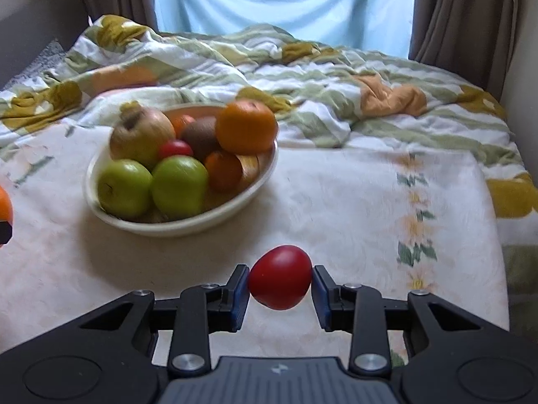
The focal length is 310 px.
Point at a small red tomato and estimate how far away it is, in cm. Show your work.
Position in the image: (279, 280)
Endpoints: (265, 305), (297, 247)
Size in the image = sqrt((297 - 265)^2 + (305 - 247)^2) = 66 px
True size: about 3.0 cm
Distance from the camera = focal length * true size / size in the image = 310 * 3.0 / 66 = 14.1 cm
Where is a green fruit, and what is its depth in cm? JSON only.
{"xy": [122, 184], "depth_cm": 23.1}
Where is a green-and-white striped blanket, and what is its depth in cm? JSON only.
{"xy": [330, 97], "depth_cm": 69.4}
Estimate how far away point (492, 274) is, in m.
0.206
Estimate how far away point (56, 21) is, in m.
1.074
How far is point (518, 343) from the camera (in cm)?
5.0
